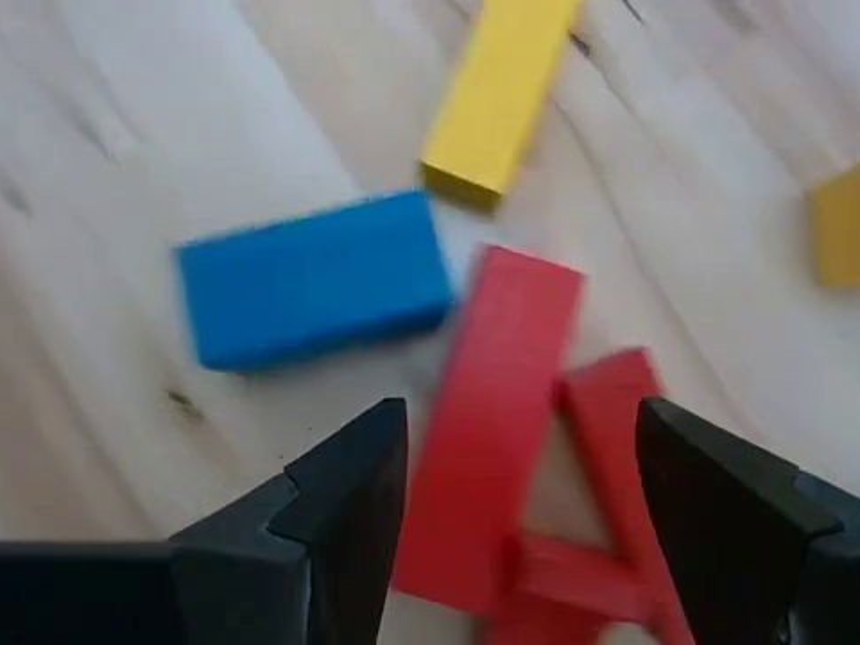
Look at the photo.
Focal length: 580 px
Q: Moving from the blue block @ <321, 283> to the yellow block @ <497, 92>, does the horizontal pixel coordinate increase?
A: Yes.
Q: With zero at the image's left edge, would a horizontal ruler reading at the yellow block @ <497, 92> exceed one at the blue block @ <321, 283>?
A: Yes.
